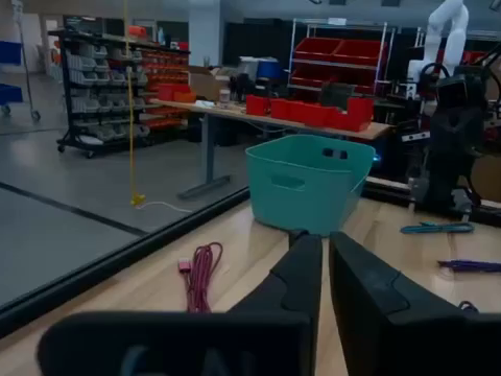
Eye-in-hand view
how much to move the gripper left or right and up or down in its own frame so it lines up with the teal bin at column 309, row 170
0.2 in to the right; 3.4 in down.

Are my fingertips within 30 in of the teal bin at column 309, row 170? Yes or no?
Yes.

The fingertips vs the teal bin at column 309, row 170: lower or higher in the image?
Lower.

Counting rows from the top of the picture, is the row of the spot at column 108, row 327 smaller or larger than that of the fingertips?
Larger.

